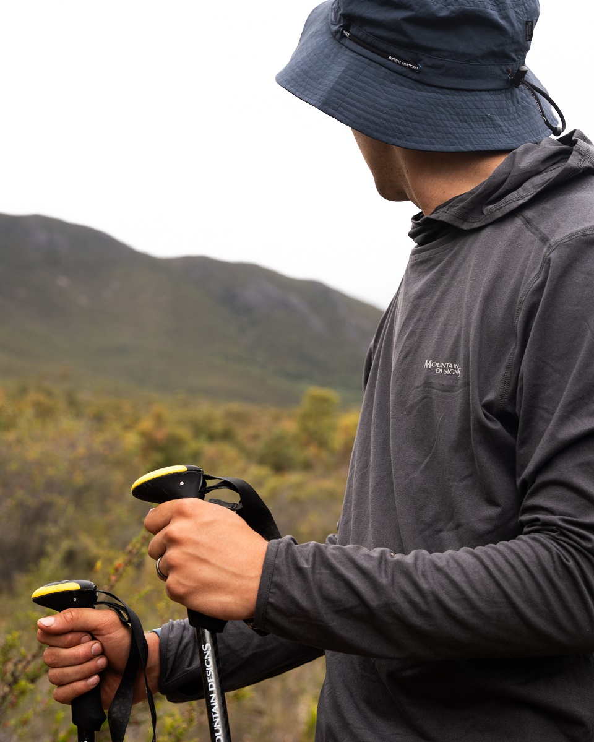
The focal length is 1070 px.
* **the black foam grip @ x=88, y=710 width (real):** 3.3 centimetres
